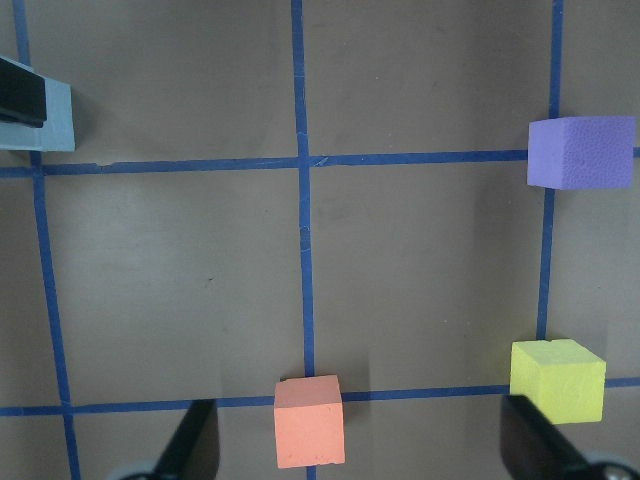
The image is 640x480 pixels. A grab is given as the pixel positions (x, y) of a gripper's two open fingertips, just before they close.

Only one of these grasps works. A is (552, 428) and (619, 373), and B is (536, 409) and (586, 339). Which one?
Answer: B

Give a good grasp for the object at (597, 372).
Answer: [[552, 421], [555, 335]]

